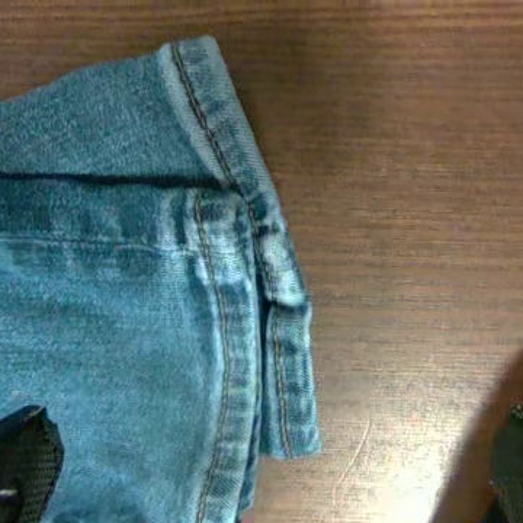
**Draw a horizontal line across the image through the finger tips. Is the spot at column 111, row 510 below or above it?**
The spot at column 111, row 510 appears below the finger tips in the image.

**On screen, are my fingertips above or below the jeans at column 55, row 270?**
The fingertips appear below the jeans at column 55, row 270 in the frame.

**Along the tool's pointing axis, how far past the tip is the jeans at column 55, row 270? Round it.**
Roughly 6 cm.

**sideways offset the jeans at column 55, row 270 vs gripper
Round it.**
From here, 7 cm to the left.

